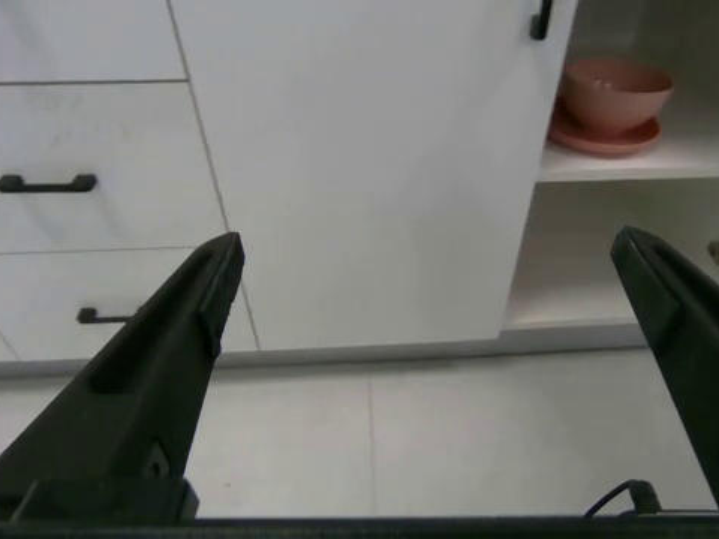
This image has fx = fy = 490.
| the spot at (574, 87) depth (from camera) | 63.9 cm |
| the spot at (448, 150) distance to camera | 56.0 cm |
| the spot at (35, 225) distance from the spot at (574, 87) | 70.3 cm |
